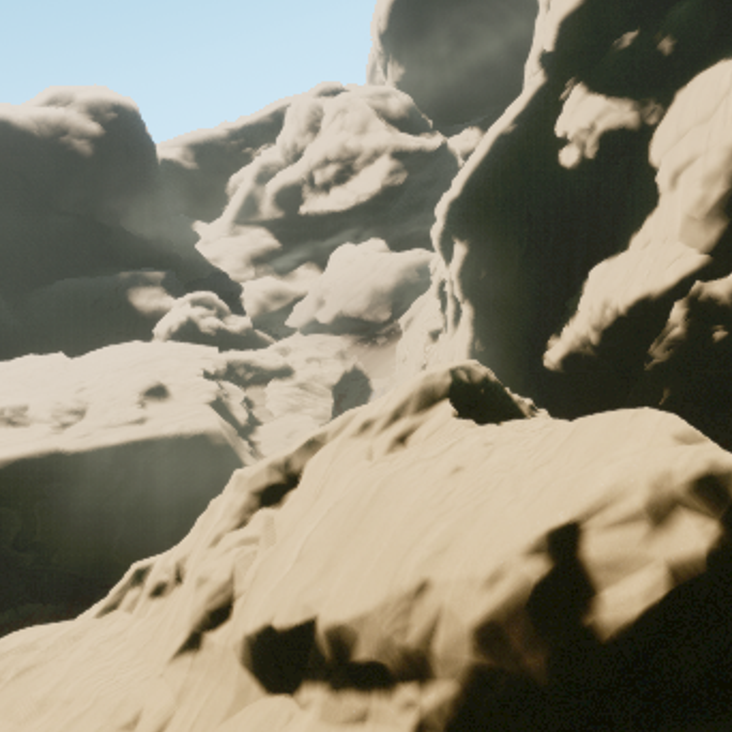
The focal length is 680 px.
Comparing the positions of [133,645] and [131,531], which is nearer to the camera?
[133,645]

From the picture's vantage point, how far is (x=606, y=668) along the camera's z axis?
7.92 meters

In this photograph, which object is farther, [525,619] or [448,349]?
[448,349]

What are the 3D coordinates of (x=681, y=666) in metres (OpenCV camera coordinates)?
(3.94, 3.74, 7.72)

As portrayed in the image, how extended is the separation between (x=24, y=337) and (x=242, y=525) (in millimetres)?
63072

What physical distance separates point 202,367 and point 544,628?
4692cm

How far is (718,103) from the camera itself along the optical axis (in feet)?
101

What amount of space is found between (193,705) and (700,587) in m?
10.2

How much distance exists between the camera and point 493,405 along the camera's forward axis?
636 inches

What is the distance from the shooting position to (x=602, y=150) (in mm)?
36042

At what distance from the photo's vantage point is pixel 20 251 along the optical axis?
3060 inches

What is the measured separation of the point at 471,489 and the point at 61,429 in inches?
1528

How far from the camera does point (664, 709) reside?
805cm

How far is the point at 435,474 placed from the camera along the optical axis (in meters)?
11.8

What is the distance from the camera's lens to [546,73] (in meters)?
40.7

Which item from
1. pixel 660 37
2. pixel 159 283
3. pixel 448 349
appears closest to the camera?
pixel 660 37

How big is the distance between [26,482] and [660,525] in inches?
1580

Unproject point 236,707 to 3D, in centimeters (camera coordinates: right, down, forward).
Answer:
(-245, 647, 1232)

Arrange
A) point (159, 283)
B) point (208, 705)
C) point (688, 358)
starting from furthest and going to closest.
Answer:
1. point (159, 283)
2. point (688, 358)
3. point (208, 705)

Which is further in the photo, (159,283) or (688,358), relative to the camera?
(159,283)

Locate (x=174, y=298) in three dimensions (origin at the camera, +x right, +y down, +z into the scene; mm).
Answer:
(-18980, -6095, 73674)

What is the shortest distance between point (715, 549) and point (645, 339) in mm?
26647

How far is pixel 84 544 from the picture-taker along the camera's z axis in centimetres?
4114
